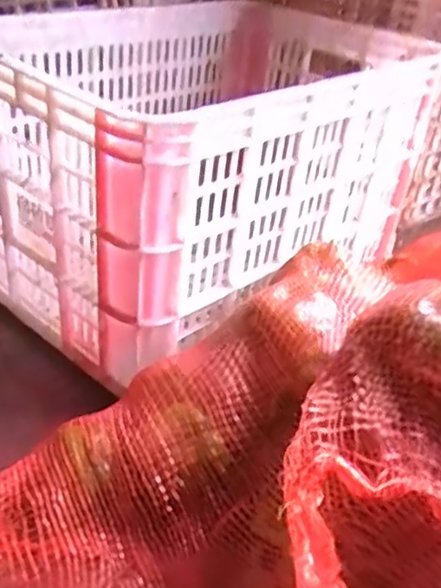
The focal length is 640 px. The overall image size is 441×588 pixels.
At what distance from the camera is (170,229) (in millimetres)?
560

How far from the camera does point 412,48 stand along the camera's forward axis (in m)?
0.815

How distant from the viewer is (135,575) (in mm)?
467

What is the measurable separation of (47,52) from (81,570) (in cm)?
57.3

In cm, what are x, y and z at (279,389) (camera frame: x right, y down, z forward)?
(4.8, 7.9, 52.7)

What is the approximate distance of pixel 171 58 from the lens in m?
0.892

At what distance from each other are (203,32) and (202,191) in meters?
0.429

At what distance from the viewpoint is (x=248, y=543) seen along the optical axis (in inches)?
18.03

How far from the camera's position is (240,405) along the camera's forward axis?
0.521 meters

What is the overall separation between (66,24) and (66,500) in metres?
0.561

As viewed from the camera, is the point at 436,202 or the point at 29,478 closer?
the point at 29,478

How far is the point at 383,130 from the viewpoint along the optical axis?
2.496 feet

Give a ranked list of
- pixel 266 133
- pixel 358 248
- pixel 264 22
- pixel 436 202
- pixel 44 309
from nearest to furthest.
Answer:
pixel 266 133
pixel 44 309
pixel 358 248
pixel 264 22
pixel 436 202

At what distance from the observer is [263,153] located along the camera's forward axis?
0.609 m

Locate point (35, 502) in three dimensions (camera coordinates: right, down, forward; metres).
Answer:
(-0.141, 0.160, 0.479)

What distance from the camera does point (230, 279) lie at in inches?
26.51

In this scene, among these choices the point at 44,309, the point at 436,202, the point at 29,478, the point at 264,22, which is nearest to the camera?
the point at 29,478

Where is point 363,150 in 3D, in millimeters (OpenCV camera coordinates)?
(161, -161, 749)

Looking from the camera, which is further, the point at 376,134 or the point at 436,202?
the point at 436,202

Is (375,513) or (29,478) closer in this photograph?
(375,513)

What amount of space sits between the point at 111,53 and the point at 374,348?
0.549 m

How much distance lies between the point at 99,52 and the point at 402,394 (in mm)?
580

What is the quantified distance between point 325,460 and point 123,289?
10.51 inches
